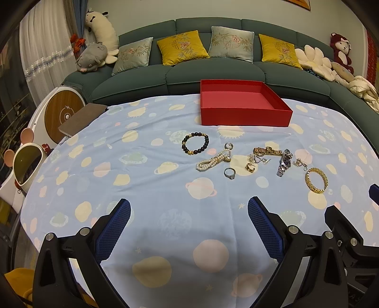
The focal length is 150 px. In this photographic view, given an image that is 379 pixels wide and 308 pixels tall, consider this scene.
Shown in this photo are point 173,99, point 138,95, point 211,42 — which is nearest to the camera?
point 173,99

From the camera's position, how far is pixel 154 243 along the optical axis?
0.17 meters

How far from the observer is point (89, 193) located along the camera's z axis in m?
0.24

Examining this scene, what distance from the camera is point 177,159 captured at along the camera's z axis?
0.930 feet

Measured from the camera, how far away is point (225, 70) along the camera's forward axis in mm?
854

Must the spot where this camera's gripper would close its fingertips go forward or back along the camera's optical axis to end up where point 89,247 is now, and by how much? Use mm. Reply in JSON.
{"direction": "back", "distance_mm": 80}

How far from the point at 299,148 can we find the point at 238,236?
0.25 meters

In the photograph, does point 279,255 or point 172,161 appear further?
point 172,161

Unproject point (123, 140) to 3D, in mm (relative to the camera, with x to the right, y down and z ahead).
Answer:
(-170, -49, 348)

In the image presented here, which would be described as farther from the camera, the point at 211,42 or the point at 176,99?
the point at 211,42

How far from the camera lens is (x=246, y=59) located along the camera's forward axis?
1.02 metres

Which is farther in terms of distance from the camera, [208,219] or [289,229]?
[208,219]

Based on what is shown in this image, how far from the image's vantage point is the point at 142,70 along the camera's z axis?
101.4 cm

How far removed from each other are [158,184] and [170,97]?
1.217 feet

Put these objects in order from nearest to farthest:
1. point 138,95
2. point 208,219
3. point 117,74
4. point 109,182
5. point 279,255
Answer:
point 279,255 → point 208,219 → point 109,182 → point 138,95 → point 117,74

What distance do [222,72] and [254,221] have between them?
3.272ft

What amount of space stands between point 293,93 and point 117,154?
3.850 ft

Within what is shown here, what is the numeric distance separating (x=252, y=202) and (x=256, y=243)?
106mm

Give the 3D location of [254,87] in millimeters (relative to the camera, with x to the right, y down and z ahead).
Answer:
(241, -272, 471)

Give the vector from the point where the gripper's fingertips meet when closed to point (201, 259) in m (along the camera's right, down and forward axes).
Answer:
(0.015, 0.093, 0.025)

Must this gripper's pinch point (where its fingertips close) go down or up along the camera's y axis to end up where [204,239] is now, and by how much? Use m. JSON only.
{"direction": "down", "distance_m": 0.072}

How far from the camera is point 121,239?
0.18 meters

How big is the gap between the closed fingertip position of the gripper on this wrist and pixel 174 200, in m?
0.10

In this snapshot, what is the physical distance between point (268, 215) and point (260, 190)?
14.9 cm

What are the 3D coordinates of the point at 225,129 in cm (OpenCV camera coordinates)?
(8.1, -6.8, 32.8)

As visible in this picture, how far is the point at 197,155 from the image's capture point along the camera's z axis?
11.21 inches

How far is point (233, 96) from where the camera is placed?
47.0 centimetres
